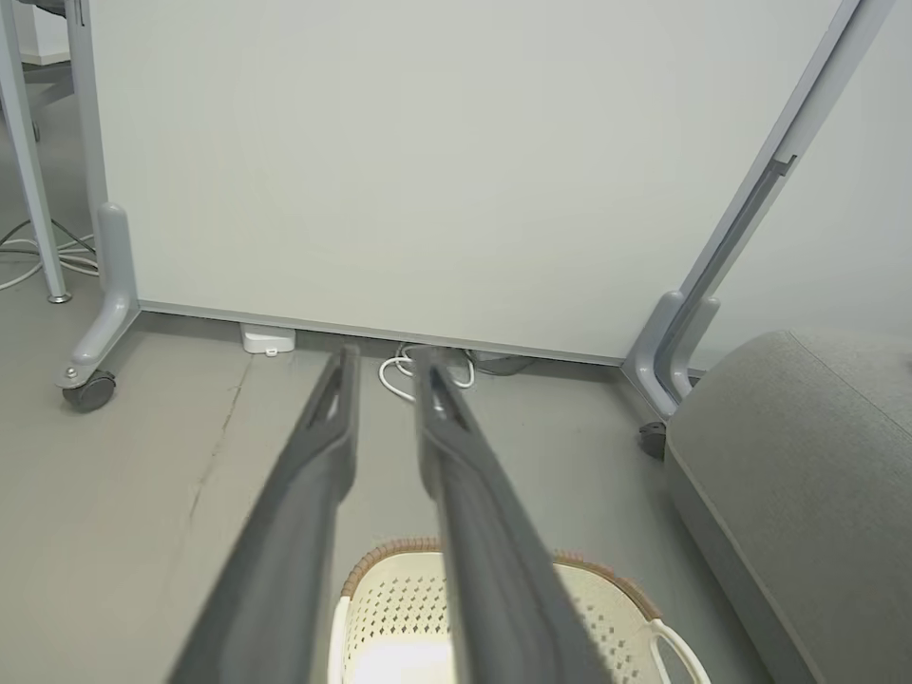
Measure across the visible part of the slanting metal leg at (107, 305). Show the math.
Real size ≈ 23.7 cm
Edge pixels: (90, 377), (128, 225)
Size in pixels = sqrt((128 - 90)^2 + (377 - 225)^2) = 157 px
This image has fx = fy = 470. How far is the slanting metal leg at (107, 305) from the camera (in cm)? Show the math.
Distance from the camera = focal length * real size / size in pixels = 470 * 23.7 / 157 = 70.9 cm
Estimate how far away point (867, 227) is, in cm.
77.9
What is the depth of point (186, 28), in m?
0.565
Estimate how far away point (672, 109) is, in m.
0.657
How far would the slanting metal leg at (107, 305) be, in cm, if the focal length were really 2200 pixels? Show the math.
Distance from the camera = focal length * real size / size in pixels = 2200 * 23.7 / 157 = 332.1 cm
